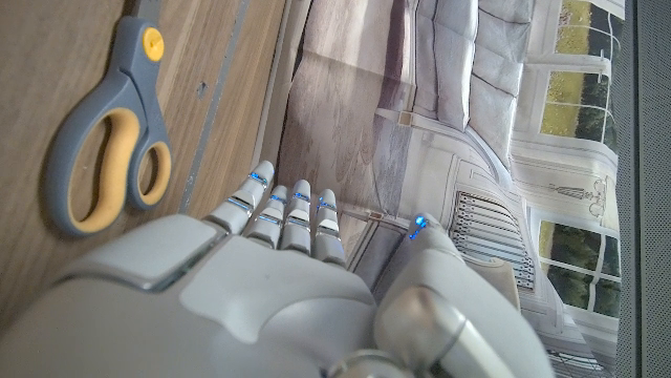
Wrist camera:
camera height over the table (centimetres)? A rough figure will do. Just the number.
12
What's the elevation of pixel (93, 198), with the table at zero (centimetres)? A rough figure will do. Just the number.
0
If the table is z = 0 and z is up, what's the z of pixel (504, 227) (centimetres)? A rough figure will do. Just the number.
50
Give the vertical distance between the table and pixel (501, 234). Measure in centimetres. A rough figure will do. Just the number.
50
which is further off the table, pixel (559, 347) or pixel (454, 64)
pixel (559, 347)
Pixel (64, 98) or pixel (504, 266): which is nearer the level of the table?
pixel (64, 98)
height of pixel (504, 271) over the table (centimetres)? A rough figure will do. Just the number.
51
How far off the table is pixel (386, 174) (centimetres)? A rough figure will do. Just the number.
26
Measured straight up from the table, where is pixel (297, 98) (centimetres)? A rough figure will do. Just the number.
6
